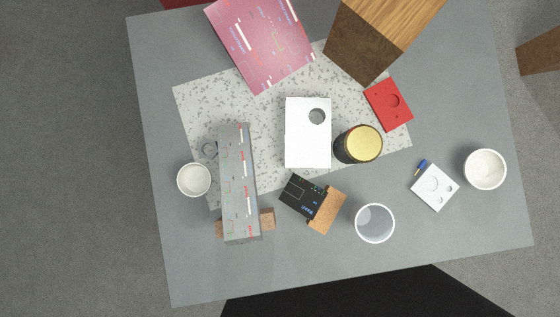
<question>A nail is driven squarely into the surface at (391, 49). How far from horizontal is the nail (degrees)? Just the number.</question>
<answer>0</answer>
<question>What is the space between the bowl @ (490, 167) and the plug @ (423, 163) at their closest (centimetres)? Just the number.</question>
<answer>6.7</answer>
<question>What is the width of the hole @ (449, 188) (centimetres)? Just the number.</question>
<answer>1.2</answer>
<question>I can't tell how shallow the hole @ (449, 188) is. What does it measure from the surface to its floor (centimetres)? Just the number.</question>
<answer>0.7</answer>
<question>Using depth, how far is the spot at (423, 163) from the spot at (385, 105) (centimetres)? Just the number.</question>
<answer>14.1</answer>
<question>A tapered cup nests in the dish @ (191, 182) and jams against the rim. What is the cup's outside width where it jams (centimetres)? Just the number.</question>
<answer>6.3</answer>
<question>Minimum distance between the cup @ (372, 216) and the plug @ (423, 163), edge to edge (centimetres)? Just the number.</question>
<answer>11.1</answer>
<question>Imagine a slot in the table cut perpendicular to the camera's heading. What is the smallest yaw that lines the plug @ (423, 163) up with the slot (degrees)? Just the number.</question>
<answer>54</answer>
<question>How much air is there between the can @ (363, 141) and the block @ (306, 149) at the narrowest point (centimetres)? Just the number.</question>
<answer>0.8</answer>
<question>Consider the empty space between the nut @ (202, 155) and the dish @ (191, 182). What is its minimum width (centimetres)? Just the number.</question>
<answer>1.2</answer>
